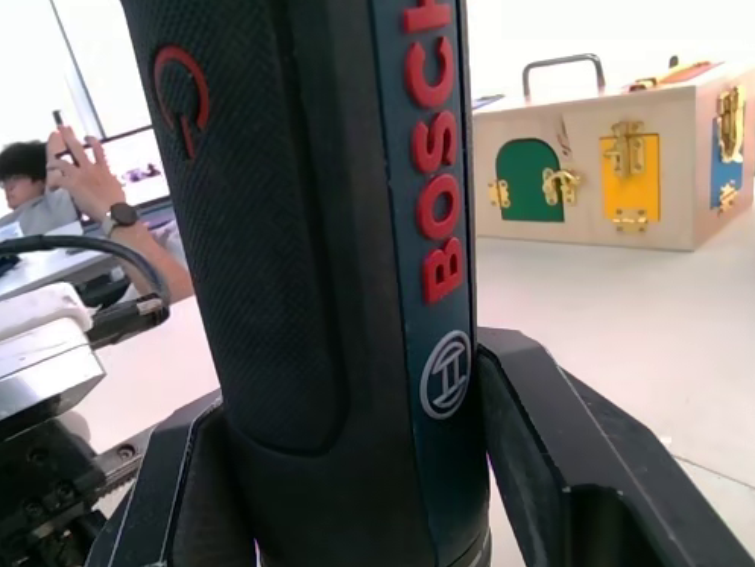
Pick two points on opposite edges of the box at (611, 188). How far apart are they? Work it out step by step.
True span ≈ 12.9 cm
Endpoints: (608, 244), (618, 89)
Span in the image = √((618 - 608)² + (244 - 89)²) = 155 px
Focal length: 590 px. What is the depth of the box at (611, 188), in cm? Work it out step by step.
Depth = focal length · true span / span in the image = 590 · 12.9 / 155 = 49.1 cm
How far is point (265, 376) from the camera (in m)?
0.07
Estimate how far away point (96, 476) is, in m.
0.18
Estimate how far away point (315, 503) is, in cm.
7.6
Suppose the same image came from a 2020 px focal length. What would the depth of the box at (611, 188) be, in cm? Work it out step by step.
Depth = focal length · true span / span in the image = 2020 · 12.9 / 155 = 168.1 cm
